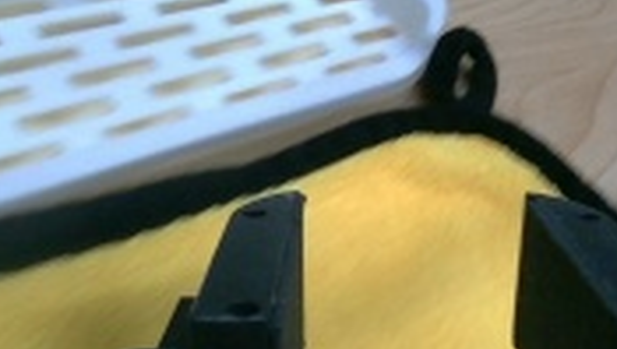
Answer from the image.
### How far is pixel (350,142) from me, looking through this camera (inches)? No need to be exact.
8 inches

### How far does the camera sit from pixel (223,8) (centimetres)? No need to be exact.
21 centimetres

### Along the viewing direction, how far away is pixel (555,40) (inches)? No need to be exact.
11 inches

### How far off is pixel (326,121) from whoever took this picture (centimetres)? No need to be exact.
20 centimetres

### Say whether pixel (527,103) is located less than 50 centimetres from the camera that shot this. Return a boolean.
true

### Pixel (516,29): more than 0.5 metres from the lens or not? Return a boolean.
false

